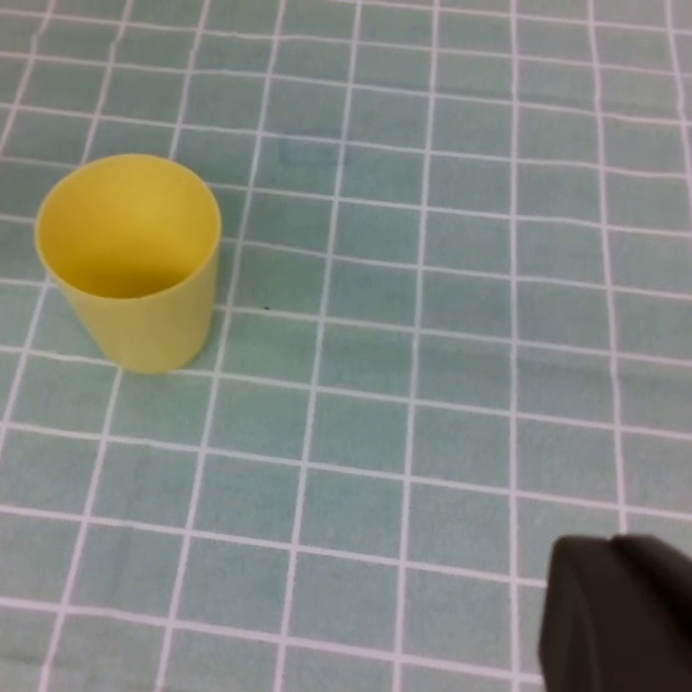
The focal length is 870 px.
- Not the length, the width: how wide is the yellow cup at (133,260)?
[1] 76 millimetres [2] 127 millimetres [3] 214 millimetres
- [1] 76 millimetres
